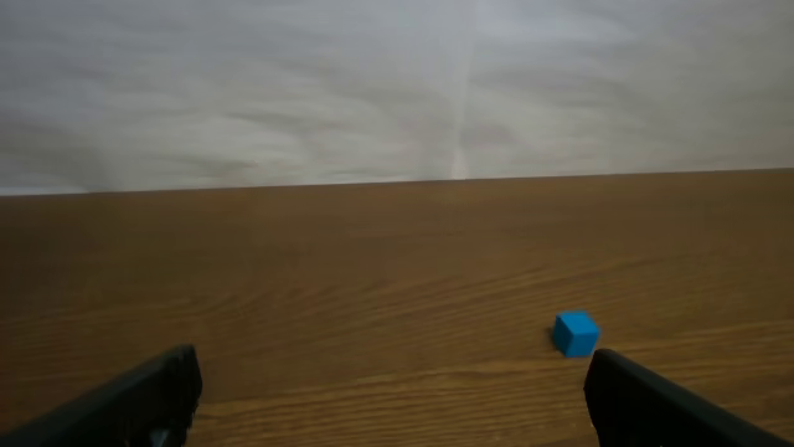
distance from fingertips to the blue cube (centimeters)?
29.0 centimetres
